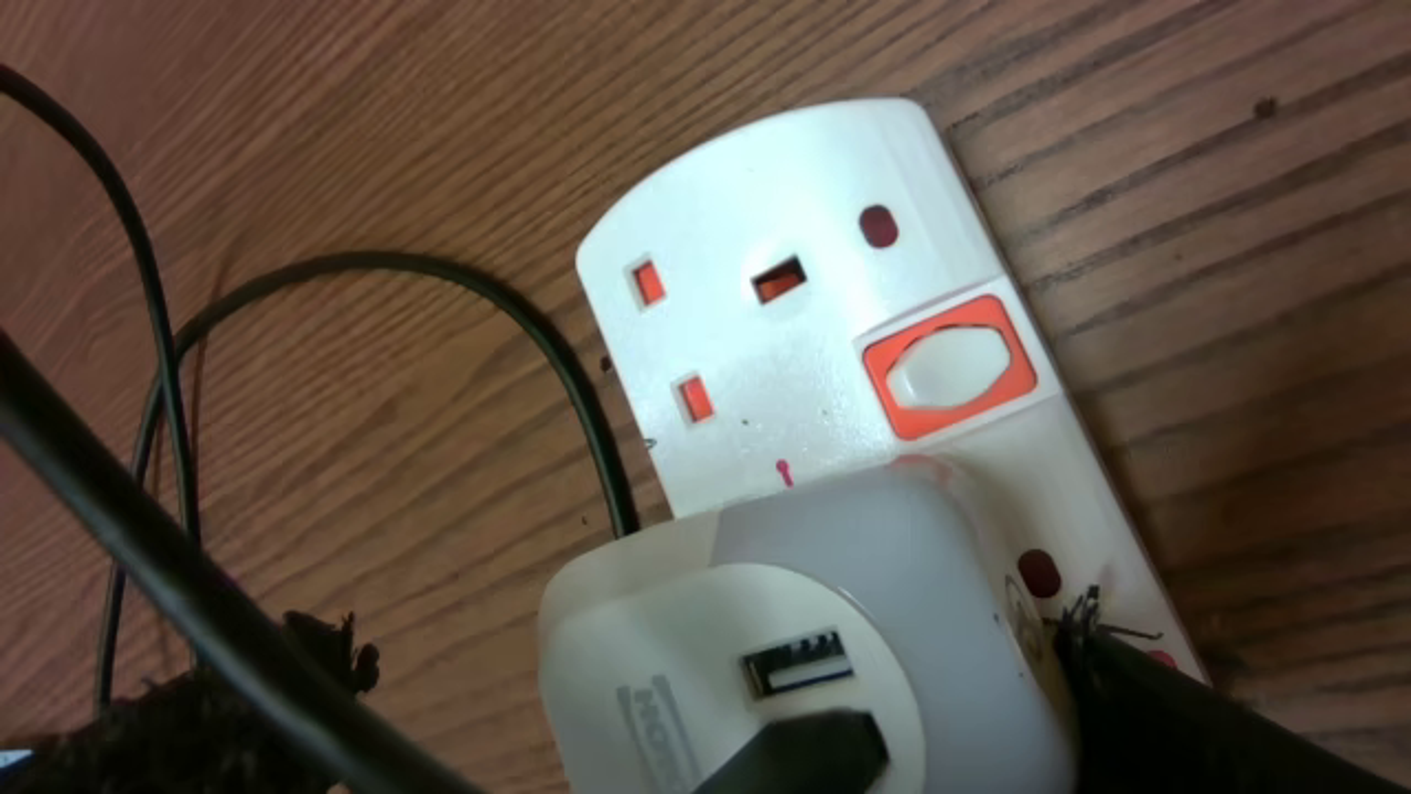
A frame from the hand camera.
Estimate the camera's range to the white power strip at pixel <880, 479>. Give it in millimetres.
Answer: Approx. 84 mm
